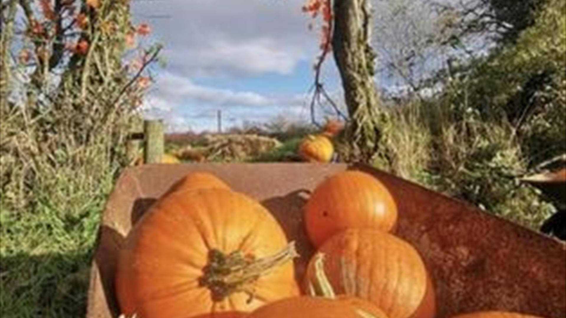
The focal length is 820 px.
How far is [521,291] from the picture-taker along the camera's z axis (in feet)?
7.78

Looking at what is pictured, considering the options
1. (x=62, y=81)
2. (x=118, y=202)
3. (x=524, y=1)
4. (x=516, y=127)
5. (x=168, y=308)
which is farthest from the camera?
(x=524, y=1)

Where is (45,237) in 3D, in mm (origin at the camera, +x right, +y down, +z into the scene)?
(-1300, 428, 4492)

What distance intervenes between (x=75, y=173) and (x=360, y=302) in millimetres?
3460

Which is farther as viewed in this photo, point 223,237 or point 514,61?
point 514,61

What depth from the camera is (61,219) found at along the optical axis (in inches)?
186

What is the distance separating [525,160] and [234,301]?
21.9 ft

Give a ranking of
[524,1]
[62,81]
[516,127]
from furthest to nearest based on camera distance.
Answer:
[524,1] → [516,127] → [62,81]

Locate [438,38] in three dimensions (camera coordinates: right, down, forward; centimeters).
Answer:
(244, -190, 1294)

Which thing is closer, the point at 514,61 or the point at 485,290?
the point at 485,290

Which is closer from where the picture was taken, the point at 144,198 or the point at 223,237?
the point at 223,237

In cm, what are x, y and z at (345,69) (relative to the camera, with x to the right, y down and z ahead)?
(49, -70, 646)

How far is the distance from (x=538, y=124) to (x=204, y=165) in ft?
22.8

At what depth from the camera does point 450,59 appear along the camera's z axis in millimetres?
12273

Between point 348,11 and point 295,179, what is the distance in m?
3.07

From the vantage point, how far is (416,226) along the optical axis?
301 centimetres

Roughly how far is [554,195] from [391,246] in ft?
3.68

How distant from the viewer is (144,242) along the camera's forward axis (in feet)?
7.65

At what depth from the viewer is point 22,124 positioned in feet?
16.1

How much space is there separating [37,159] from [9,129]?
25 centimetres

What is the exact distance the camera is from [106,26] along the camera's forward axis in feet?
18.9

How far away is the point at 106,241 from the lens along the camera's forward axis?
8.70ft

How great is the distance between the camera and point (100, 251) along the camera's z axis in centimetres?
257
